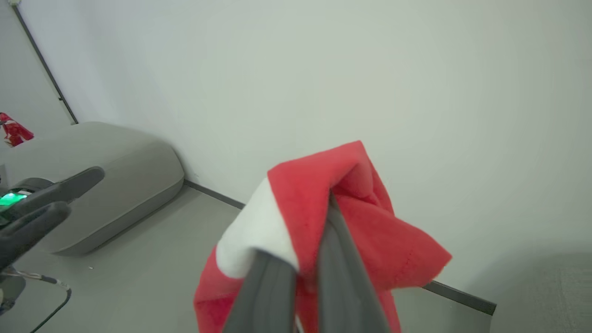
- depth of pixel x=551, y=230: 0.323 m
